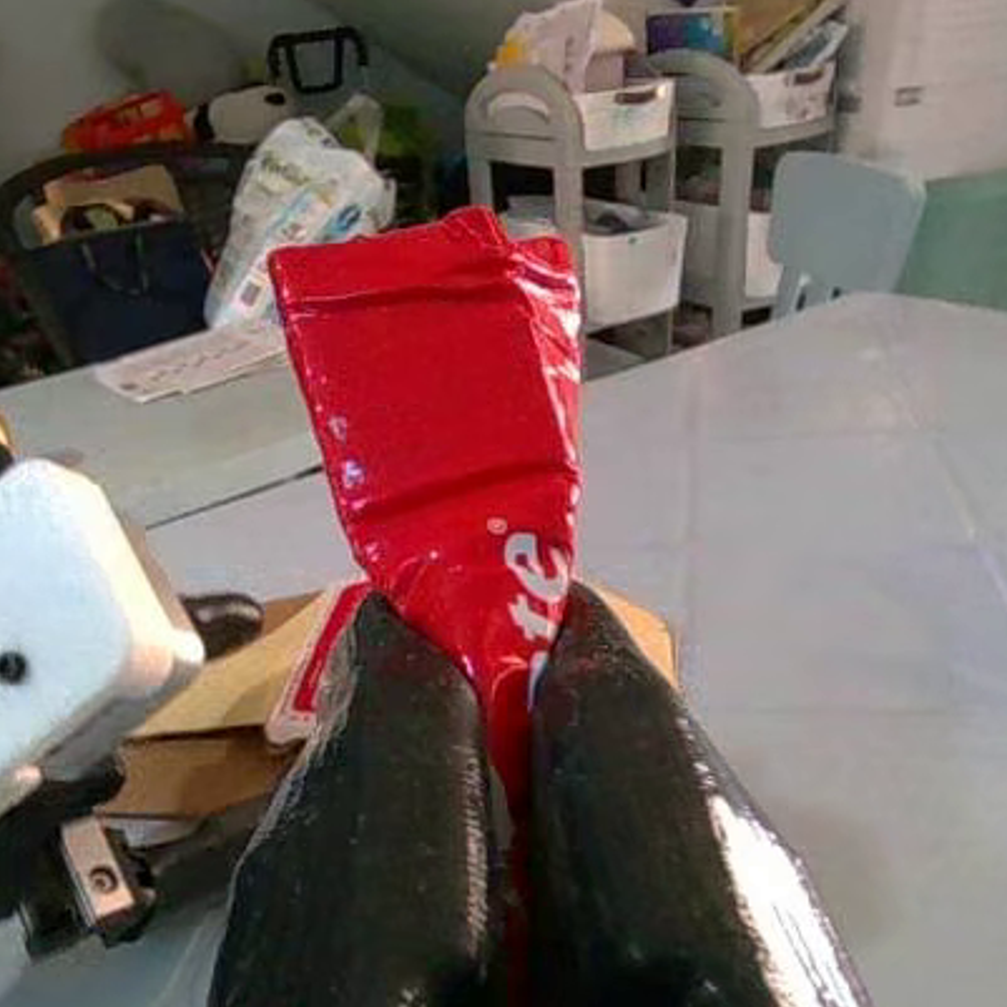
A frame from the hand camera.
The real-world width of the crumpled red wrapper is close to 2 cm.
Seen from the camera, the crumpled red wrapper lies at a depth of 9 cm.
